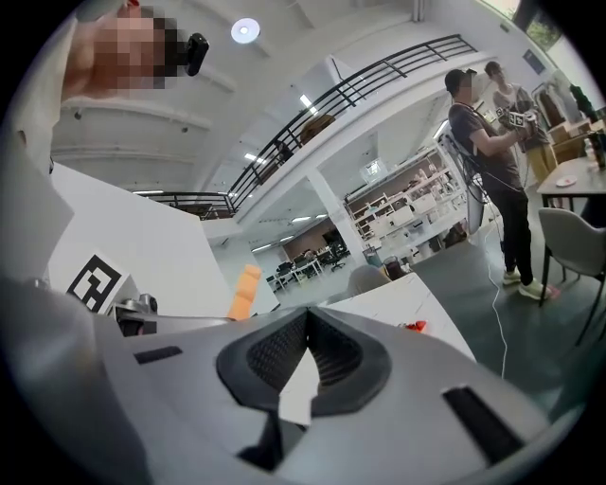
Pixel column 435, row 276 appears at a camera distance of 1.5 metres.
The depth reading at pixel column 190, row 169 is 4.0 metres.
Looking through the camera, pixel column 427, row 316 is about 0.4 metres away.
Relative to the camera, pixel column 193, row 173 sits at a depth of 4.1 metres.
